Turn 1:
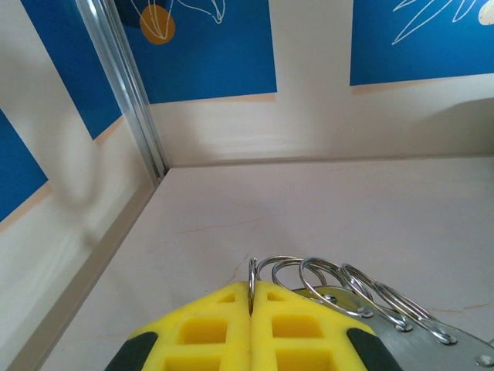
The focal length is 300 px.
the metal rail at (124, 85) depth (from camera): 54.7 cm
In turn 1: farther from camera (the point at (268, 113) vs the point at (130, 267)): The point at (268, 113)
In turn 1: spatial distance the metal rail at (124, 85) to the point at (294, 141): 33.3 cm
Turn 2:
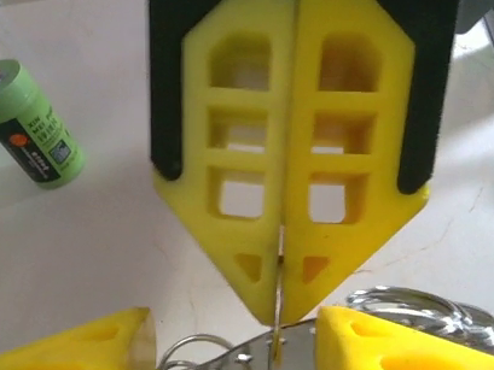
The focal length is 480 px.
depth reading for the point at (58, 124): 38.7 cm
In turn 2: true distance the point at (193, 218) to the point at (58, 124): 34.0 cm
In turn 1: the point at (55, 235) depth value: 41.3 cm
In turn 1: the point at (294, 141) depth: 59.2 cm
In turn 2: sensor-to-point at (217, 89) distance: 8.0 cm
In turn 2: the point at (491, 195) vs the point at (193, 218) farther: The point at (491, 195)
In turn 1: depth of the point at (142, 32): 51.2 cm
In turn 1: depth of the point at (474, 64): 46.4 cm
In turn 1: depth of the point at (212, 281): 38.8 cm
